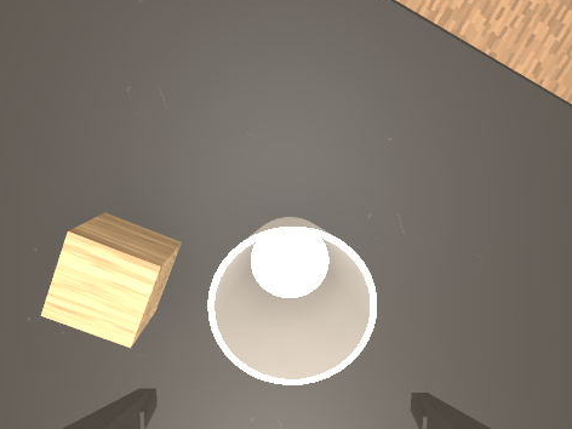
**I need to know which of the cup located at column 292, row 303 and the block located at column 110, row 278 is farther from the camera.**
the cup

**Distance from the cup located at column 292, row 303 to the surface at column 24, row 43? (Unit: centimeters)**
approx. 21.1 cm

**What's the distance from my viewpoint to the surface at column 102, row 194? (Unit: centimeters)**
approx. 27.0 cm

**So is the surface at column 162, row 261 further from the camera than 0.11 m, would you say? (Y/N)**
Y

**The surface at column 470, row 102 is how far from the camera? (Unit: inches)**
approx. 10.3 in

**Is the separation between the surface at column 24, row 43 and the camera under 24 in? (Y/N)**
Y

